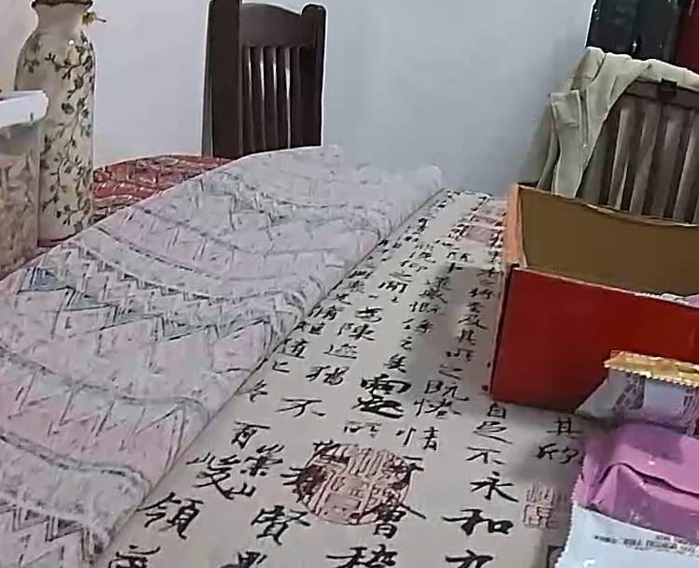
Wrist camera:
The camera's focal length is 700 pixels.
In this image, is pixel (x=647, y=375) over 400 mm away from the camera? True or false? False.
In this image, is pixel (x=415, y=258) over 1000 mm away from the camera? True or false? False.
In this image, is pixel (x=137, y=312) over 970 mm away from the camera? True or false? False.
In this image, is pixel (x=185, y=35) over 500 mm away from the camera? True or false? True.
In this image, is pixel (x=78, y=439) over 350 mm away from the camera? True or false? False.
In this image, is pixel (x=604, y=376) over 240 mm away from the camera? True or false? True.
